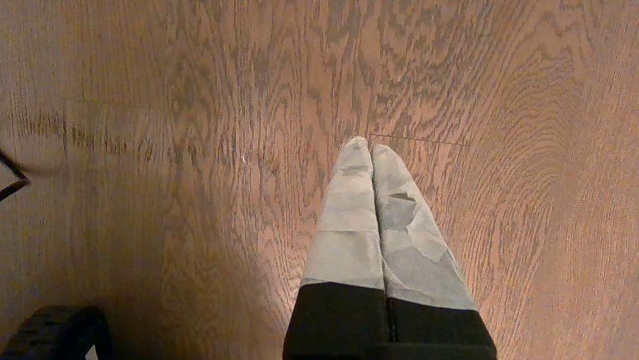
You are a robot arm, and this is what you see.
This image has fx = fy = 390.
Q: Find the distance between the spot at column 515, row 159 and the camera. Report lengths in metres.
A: 0.54
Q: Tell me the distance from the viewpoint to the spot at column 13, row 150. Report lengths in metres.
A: 0.54
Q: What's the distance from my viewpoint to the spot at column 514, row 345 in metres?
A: 0.61
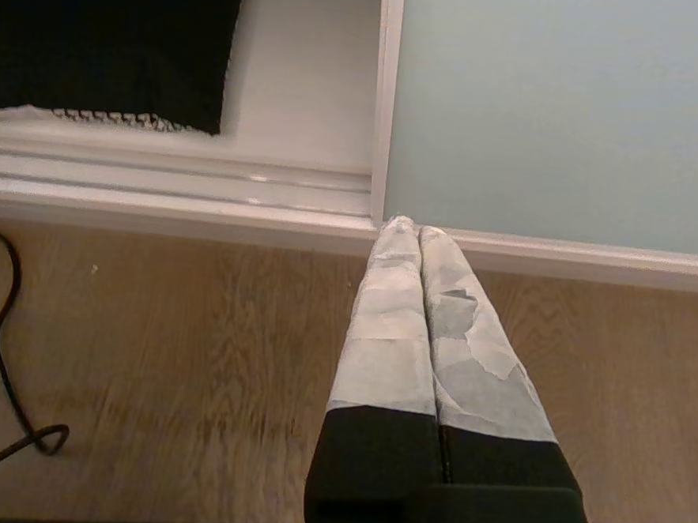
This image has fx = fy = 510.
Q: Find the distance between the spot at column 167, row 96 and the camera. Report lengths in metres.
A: 0.75
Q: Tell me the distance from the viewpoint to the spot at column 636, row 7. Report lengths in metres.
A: 0.40
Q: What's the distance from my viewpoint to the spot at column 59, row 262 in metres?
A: 0.81
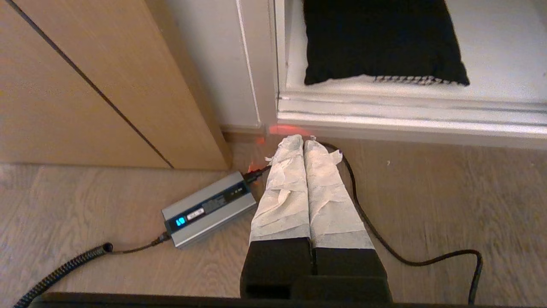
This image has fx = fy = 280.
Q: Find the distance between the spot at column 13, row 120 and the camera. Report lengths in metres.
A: 0.59
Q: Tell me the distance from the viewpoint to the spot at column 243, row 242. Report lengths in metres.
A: 0.73
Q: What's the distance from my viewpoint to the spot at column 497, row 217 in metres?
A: 0.73
